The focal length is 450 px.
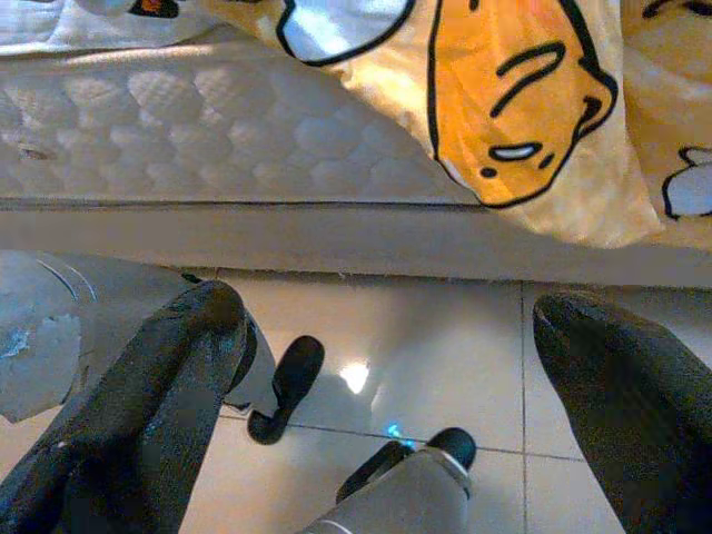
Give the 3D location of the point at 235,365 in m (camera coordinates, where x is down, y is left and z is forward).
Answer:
(0.022, 0.027, 0.100)

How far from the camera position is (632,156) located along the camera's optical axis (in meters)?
0.318

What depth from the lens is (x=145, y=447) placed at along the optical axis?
61 millimetres

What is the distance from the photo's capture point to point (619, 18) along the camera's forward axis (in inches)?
9.00

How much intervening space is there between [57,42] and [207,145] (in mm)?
144

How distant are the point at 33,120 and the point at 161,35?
21.2 centimetres

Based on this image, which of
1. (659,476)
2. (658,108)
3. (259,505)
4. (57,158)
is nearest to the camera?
(659,476)

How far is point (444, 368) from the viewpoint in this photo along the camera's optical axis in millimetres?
691

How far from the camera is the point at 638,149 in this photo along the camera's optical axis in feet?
1.072

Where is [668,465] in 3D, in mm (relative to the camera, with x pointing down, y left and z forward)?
(29, -44, 65)

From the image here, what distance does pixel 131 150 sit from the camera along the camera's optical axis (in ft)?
1.598

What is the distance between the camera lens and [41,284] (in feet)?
0.774

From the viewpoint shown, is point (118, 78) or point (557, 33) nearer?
point (557, 33)

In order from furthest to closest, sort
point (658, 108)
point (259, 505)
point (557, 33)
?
point (259, 505) → point (658, 108) → point (557, 33)

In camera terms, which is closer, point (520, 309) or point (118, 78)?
point (118, 78)

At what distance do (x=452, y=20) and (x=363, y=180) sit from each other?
0.234 m

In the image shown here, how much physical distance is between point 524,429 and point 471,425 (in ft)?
0.240

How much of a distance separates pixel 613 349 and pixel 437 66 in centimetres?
24.2

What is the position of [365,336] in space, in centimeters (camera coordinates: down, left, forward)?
(11.5, -1.5, 73.3)

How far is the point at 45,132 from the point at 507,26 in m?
0.476

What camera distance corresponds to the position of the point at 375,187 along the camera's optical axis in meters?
0.487

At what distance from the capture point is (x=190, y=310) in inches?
3.31

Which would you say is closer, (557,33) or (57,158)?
(557,33)
